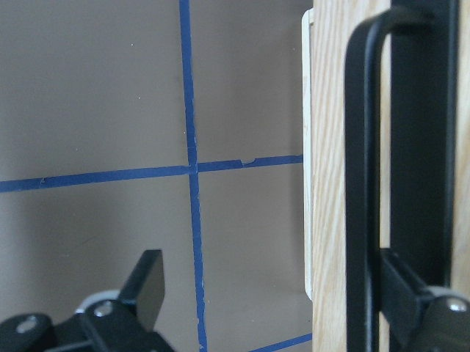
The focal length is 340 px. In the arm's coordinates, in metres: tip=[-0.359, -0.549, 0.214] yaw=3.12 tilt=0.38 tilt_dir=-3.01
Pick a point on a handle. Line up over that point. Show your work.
Handle: at (400, 20)
Going straight down, the gripper lands at: (181, 185)
Error right in the image ≈ 0.038 m
Error up in the image ≈ 0.099 m
Image right, in the arm's axes = (cos(yaw), sin(yaw)) = (cos(3.12), sin(3.12)) = (-1.000, 0.022)
Image up, in the arm's axes = (-sin(yaw), cos(yaw)) = (-0.022, -1.000)
Move = error right × image right + error up × image up = 0.038 × (-1.000, 0.022) + 0.099 × (-0.022, -1.000) = (-0.040, -0.098) m
Goal = tip + move = (-0.359, -0.549) + (-0.040, -0.098) = (-0.399, -0.647) m
Distance to move = √((-0.040)² + (-0.098)²) = 0.106 m
Lined up to begin with (within 0.02 m)? 0.106 ≥ 0.02, so no
